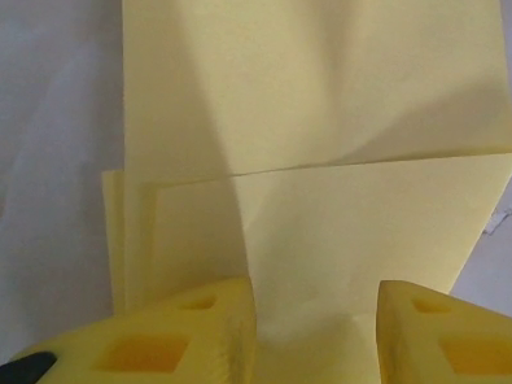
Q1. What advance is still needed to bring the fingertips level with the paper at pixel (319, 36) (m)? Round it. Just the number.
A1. 0.03

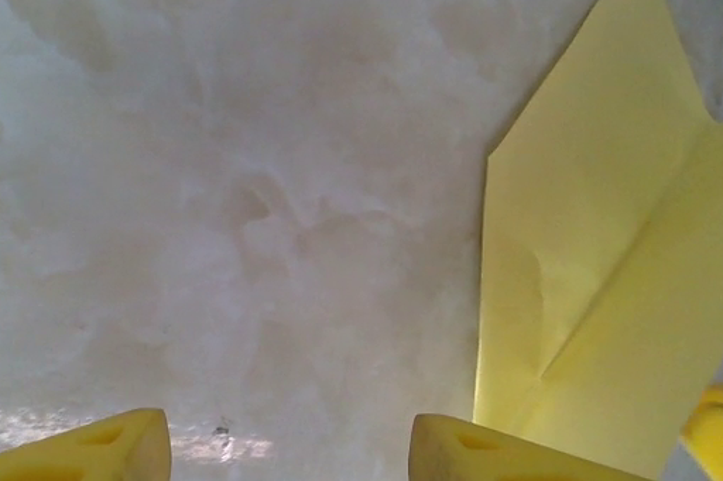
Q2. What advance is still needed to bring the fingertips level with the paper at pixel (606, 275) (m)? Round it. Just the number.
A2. 0.14

